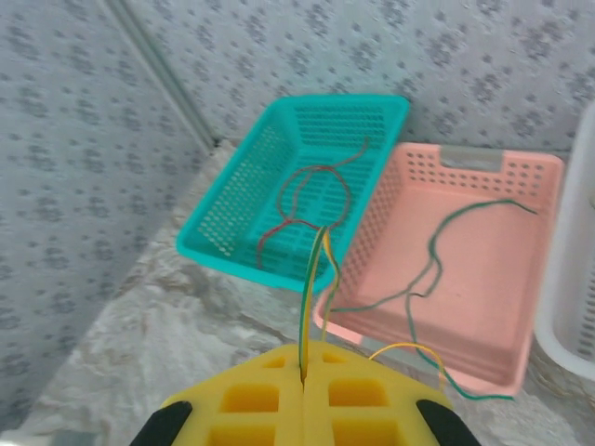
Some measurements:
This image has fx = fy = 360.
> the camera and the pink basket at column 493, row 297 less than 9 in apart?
Nope.
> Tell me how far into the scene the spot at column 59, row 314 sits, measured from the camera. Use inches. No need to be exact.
Depth: 26 in.
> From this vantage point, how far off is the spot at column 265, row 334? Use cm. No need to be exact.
Roughly 51 cm from the viewpoint.
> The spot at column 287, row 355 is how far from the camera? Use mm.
83 mm or so.
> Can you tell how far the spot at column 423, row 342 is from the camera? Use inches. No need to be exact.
The spot at column 423, row 342 sits about 17 in away.
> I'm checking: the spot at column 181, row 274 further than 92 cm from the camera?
Nope.
